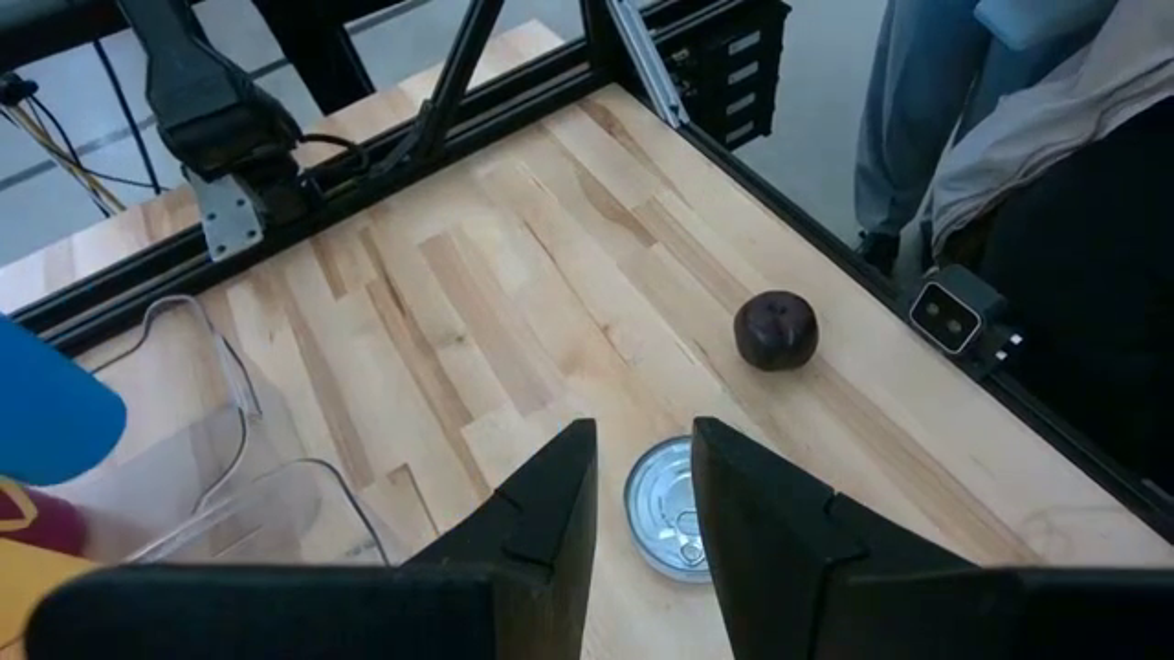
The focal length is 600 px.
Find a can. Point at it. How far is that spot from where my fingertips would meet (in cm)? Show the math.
Where the fingertips would meet: pixel (647, 439), depth ≈ 11.0 cm
Can: pixel (670, 534), depth ≈ 35.0 cm
Ahead = object depth - fingertip depth = 35.0 - 11.0 = 24.0 cm
Right of the fingertips ≈ 3.6 cm
Down from the fingertips ≈ 9.8 cm
Total distance = √(ahead² + right² + down²) = √(24.0² + 3.6² + 9.8²) = 26.2 cm
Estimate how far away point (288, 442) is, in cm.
45.5
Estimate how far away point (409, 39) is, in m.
2.287
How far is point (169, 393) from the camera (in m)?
0.498
